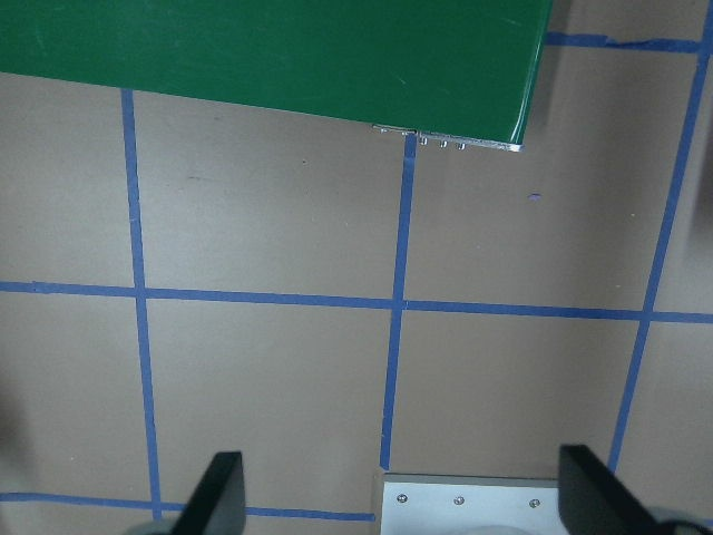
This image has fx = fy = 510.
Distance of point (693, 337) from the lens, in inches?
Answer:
Approximately 19.6 in
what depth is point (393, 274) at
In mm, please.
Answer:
Approximately 480 mm
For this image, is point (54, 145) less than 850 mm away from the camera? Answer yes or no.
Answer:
Yes
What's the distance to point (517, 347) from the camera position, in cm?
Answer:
Approximately 50.1 cm
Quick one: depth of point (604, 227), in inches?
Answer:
Approximately 18.4 in
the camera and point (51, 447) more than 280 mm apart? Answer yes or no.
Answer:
Yes
